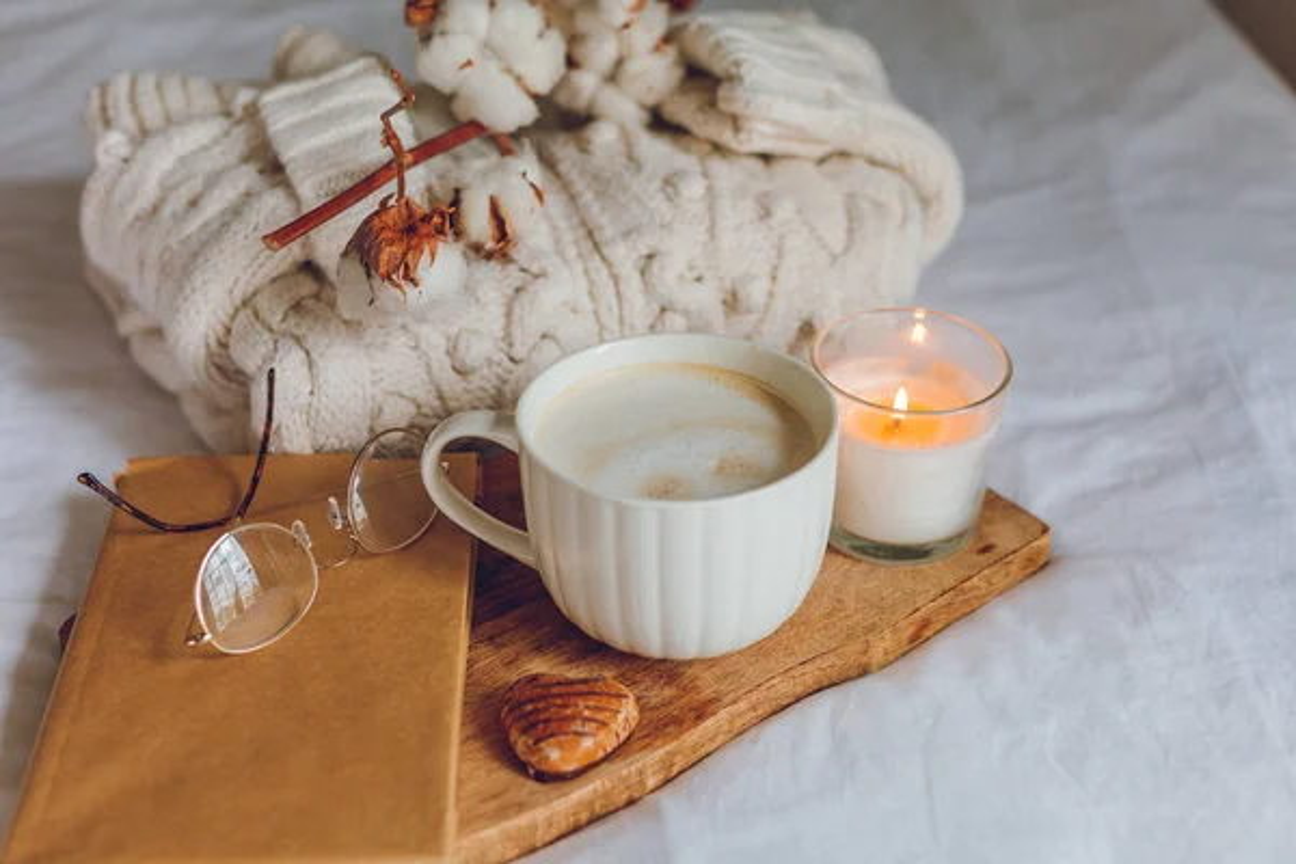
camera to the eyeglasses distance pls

0.651 meters

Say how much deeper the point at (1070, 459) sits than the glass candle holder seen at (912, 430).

0.104 meters

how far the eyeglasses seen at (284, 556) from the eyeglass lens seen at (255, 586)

0.016 meters

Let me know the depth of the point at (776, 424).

0.632 meters

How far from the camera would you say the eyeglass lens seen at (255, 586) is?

0.639 meters

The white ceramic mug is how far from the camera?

0.591 meters

